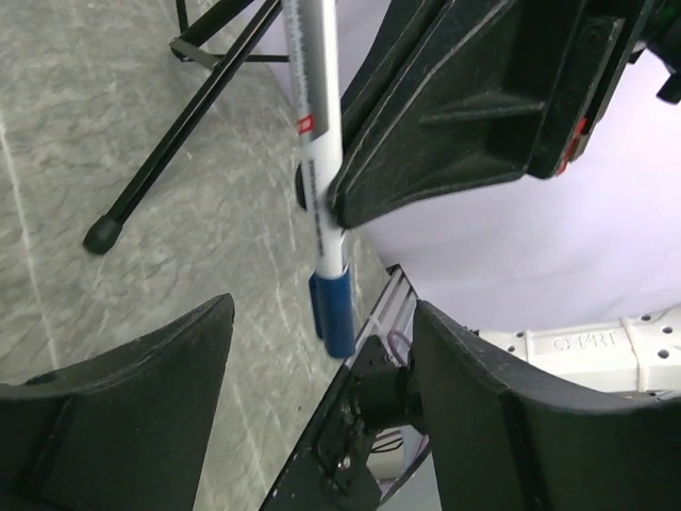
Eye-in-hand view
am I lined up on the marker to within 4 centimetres no
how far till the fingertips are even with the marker Roughly 0.6 centimetres ahead of the tips.
